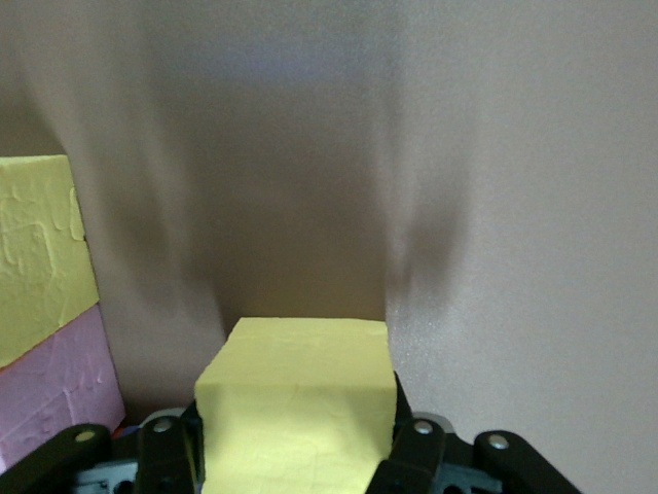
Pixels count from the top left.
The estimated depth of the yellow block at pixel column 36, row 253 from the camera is 0.140 meters.
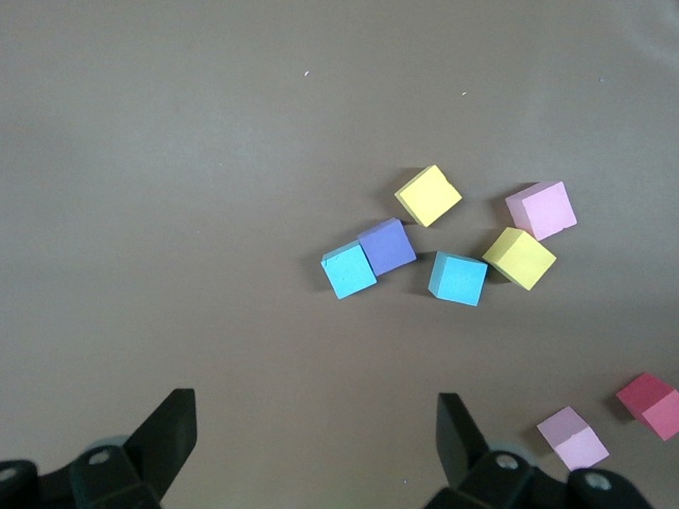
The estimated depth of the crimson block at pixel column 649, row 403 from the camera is 0.606 meters.
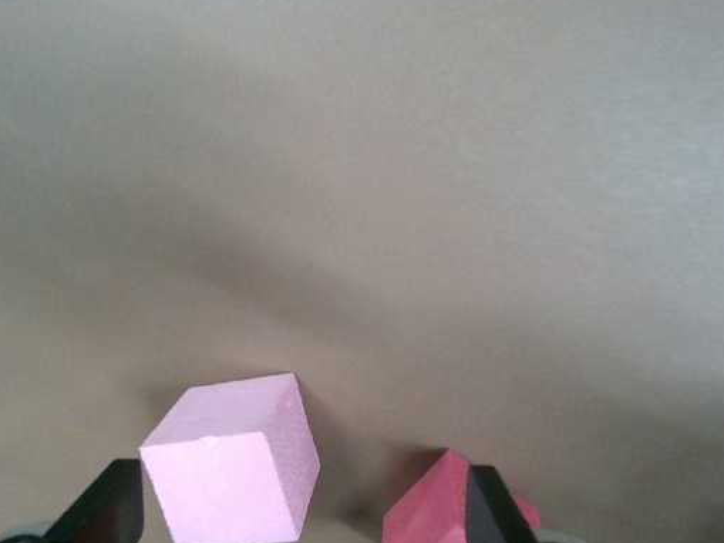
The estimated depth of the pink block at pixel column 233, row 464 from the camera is 0.243 meters.
